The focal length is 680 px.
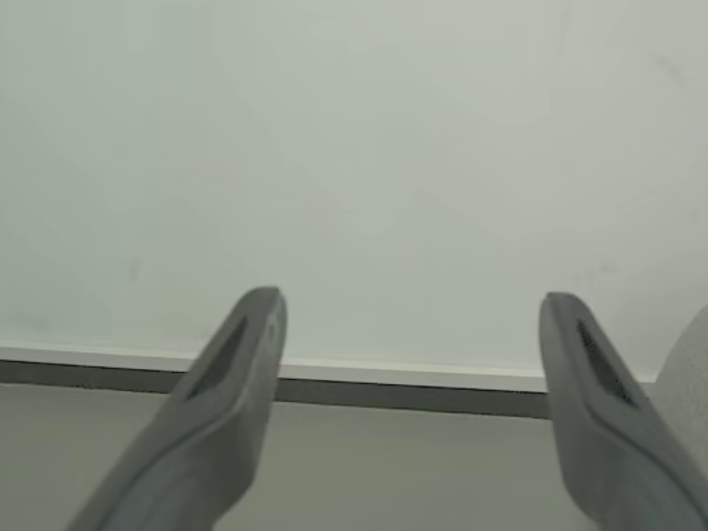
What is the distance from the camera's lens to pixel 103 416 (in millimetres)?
937

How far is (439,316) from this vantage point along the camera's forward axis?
803mm

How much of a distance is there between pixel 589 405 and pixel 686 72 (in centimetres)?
63.1

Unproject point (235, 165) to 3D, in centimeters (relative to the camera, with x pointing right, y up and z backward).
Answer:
(-13.4, 11.4, -78.0)

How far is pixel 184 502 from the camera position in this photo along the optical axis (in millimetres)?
78

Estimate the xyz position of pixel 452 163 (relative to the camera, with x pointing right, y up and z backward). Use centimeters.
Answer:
(10.4, 10.9, -71.4)

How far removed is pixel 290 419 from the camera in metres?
0.88

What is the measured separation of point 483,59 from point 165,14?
335mm

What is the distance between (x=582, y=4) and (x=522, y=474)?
19.85 inches

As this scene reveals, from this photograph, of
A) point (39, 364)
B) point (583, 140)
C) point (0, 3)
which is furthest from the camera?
point (39, 364)

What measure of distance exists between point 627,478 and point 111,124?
80.6cm

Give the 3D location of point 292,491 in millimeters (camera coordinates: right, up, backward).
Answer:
(-69, -256, -770)

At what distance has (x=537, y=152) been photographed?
2.246 feet

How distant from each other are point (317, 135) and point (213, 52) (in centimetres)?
13.7

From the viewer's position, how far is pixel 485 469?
76.3 centimetres

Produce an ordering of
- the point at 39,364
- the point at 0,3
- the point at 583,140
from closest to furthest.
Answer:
the point at 583,140 → the point at 0,3 → the point at 39,364

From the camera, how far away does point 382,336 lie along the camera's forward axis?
0.84m

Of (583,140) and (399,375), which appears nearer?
(583,140)

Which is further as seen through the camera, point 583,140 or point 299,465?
point 299,465

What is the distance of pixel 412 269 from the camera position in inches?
30.86

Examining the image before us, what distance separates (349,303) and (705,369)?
47.5 cm

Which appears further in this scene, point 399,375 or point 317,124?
point 399,375

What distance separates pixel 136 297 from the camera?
35.51 inches
